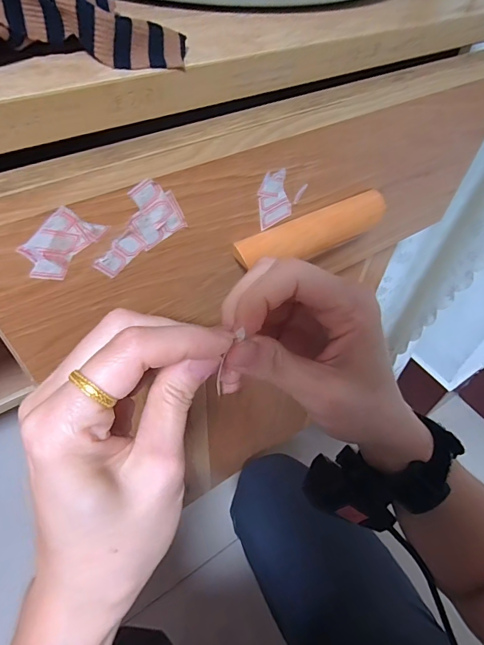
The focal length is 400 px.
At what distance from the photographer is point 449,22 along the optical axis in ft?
0.800

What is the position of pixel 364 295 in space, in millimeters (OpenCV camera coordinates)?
(60, -13, 194)

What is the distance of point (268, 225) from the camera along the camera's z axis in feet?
0.806

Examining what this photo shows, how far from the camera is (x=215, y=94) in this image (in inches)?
7.06

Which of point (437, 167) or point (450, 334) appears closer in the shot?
point (437, 167)

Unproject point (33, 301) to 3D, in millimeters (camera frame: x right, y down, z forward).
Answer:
(-97, -10, 185)

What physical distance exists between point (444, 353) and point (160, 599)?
66.4 cm

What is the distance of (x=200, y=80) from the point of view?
0.564 ft

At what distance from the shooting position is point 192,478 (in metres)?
0.609

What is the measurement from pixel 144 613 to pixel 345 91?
2.440 ft

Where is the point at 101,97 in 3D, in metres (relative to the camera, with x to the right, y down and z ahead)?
(-0.055, -0.088, 0.157)

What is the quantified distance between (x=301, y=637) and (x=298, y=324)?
1.396 feet

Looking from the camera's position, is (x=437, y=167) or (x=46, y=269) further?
(x=437, y=167)

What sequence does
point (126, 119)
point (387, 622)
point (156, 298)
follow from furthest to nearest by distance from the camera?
1. point (387, 622)
2. point (156, 298)
3. point (126, 119)

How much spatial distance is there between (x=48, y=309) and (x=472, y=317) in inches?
27.57

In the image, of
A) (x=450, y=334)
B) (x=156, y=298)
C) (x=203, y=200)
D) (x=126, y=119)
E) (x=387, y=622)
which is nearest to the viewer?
(x=126, y=119)

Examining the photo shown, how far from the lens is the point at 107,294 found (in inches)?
8.16

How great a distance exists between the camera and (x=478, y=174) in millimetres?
553

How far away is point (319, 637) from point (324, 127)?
0.503 meters

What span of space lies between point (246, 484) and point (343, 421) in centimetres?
45.3

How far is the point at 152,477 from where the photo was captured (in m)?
0.155

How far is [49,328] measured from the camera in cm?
20.1

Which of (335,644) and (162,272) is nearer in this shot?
(162,272)
